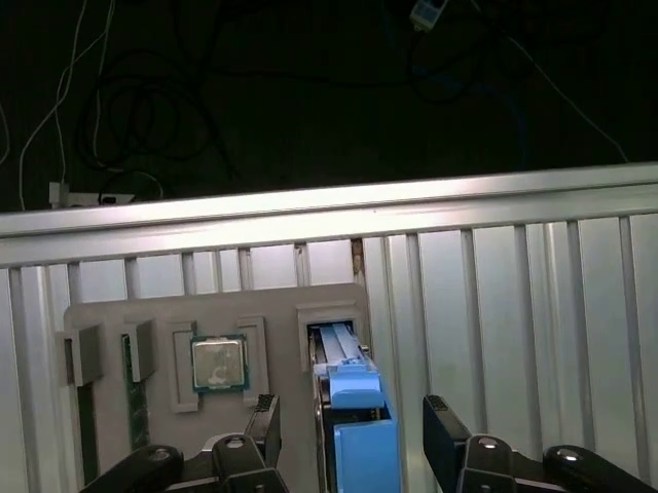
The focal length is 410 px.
1. Give the depth of the grey fixture plate @ 279,309 relative to the camera.
about 27.9 cm
2. Say the depth of point 497,319.
about 29.4 cm
3. Along the camera's depth axis, how much farther is point 409,145 than the ribbed metal table @ 494,309?
about 83.2 cm
4. Which one's nearer, point 589,346 or point 585,145?
point 589,346
5. Say which is nearer to the lens: point 180,194 or point 511,383.
point 511,383
6. Could you check if point 629,69 is closer to the camera than 50 cm? Reply YES or NO.
NO
7. What distance separates the ribbed metal table @ 494,309 from the grey fixture plate @ 279,309?
about 15.4 cm
8. Checking: how far is point 497,319 from point 589,346?
about 7.3 cm
